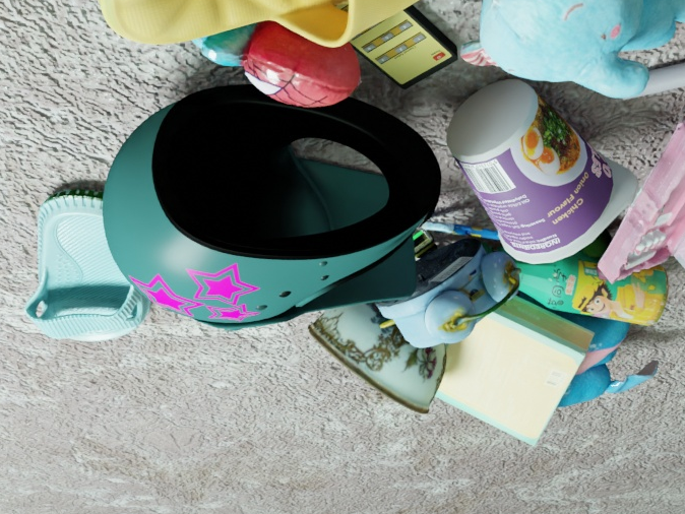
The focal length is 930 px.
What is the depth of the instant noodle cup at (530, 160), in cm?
77.9
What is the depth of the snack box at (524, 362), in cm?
104.0
